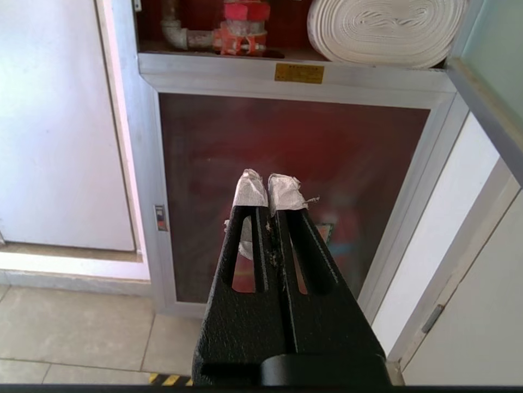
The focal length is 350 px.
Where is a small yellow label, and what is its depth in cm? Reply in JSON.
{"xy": [291, 72], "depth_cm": 66.8}
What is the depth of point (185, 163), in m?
0.807
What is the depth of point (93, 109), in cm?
98.6
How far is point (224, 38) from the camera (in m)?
0.700
